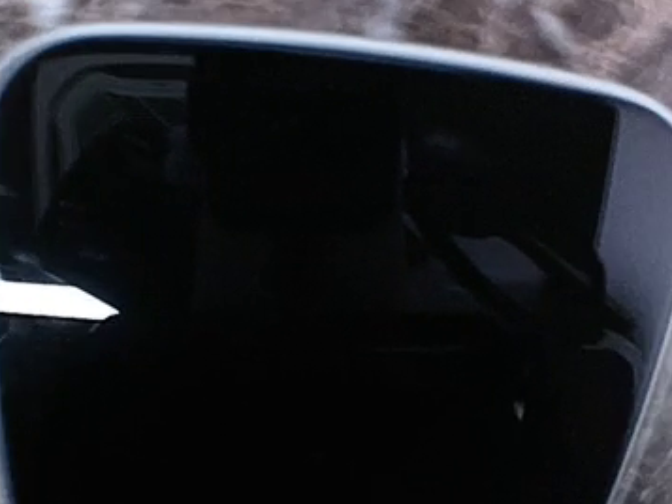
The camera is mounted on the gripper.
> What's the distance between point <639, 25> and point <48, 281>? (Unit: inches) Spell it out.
Three inches.
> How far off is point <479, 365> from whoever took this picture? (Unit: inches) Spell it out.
Three inches.
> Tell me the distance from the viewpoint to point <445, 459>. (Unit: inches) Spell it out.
Three inches.
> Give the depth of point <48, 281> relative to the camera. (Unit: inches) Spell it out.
Three inches.
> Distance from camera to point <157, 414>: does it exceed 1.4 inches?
Yes.
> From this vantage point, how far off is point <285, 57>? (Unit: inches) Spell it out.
Three inches.
